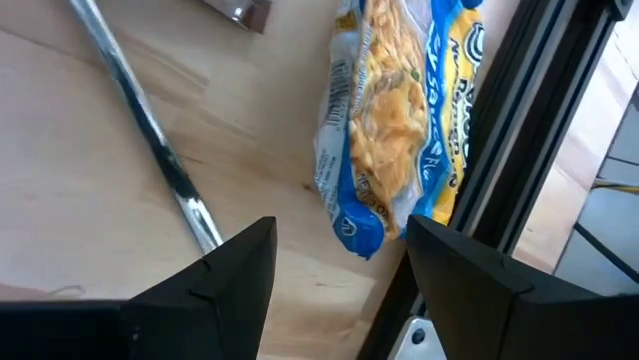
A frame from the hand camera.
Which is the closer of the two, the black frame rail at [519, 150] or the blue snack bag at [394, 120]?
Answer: The blue snack bag.
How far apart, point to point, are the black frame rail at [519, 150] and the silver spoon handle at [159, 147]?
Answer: Roughly 219 mm.
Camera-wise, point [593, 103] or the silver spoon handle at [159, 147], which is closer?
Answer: The silver spoon handle at [159, 147].
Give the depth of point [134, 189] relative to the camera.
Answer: Roughly 129 mm.
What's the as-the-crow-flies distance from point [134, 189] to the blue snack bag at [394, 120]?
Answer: Roughly 105 mm.
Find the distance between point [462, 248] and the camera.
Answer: Roughly 82 mm.
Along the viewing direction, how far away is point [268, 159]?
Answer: Roughly 152 mm.
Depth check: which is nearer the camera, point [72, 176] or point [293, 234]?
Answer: Point [72, 176].
